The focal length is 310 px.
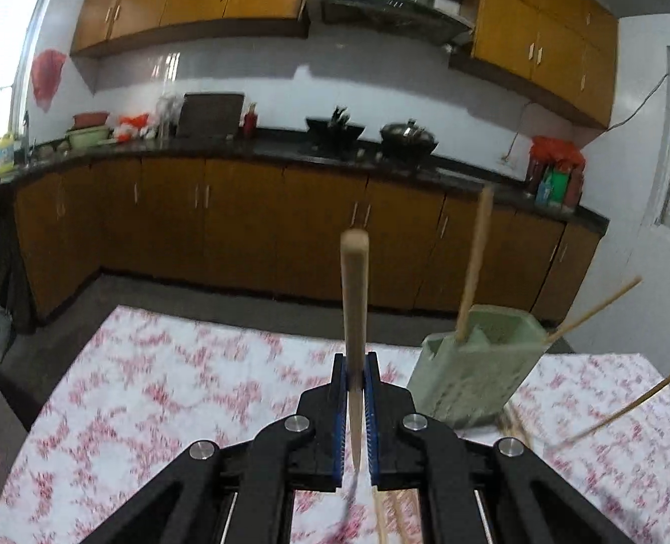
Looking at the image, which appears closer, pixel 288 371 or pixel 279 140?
pixel 288 371

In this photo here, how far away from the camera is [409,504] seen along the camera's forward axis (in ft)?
0.754

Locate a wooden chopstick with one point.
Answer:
(353,305)

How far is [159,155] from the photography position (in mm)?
1235

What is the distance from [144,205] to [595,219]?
8.665 feet

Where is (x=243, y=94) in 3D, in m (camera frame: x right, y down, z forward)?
(-0.567, -1.076, 1.594)

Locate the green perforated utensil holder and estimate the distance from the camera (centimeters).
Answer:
(476, 370), 26.2 centimeters

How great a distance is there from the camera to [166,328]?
0.400m

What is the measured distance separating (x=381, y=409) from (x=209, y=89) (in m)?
2.083

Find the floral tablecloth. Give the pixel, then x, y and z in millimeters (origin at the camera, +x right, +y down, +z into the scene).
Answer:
(155, 401), at (-208, 144, 289)

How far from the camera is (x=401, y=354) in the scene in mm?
439

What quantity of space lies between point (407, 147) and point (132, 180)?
55.29 inches

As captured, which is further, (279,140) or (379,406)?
(279,140)

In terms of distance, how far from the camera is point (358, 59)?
152.6 cm

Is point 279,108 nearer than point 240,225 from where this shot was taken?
No

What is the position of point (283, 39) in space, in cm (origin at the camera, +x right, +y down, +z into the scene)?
(-33.8, -140.8, 146.2)

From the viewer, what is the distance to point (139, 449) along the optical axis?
0.750 feet

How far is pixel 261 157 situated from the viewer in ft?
4.167

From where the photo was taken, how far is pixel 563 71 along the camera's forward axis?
1.145 metres

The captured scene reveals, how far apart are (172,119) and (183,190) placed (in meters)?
0.698
